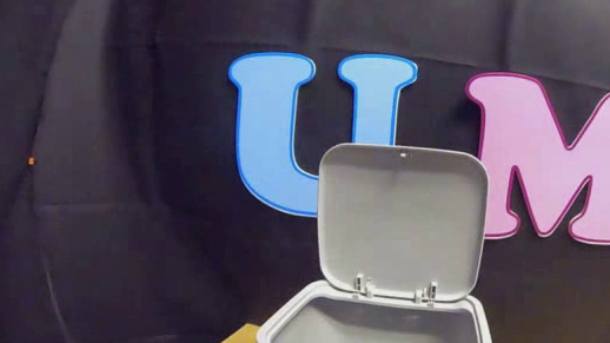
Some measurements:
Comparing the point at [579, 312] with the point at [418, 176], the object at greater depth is the point at [579, 312].
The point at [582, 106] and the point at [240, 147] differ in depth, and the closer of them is the point at [582, 106].
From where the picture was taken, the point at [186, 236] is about 789 millimeters away.
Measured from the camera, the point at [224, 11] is 665 millimeters away.
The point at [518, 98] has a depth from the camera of 511 millimeters.
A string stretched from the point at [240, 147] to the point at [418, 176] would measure 378 millimeters.
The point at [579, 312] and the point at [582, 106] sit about 458 millimeters from each other.
